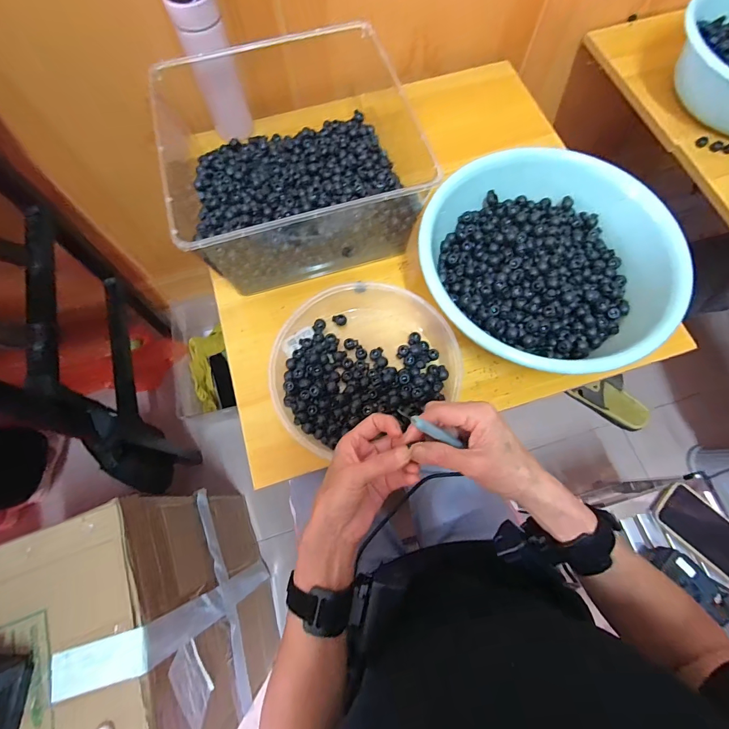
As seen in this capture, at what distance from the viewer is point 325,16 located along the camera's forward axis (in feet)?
1.871

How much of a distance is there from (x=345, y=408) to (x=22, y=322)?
454mm

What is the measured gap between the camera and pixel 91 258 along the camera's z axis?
70.8 centimetres

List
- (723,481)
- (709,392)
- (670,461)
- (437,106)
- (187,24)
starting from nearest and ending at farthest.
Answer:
1. (187,24)
2. (437,106)
3. (723,481)
4. (670,461)
5. (709,392)

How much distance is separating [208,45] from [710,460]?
4.185 feet

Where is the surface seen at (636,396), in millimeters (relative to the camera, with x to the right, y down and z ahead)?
(705, 84, 972)

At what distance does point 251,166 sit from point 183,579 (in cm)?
59.6

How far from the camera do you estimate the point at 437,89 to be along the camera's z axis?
2.242 feet

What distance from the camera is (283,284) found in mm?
520

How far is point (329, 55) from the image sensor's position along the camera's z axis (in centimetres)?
61.4

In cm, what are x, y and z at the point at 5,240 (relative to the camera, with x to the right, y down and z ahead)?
(-50.8, -17.5, 52.7)

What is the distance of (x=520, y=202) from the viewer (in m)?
0.525

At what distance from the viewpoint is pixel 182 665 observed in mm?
460

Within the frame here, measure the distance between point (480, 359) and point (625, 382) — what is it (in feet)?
2.359

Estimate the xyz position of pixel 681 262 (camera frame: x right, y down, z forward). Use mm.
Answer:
(364, -117, 431)

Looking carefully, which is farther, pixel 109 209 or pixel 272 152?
pixel 109 209

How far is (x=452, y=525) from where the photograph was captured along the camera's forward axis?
47.2cm

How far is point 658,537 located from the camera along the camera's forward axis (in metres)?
0.584

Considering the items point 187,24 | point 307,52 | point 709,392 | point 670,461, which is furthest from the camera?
point 709,392

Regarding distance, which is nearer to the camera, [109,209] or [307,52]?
[307,52]

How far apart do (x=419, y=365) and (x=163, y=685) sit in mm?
464

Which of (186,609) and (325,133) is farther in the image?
(325,133)

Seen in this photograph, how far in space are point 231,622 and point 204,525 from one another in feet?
0.527
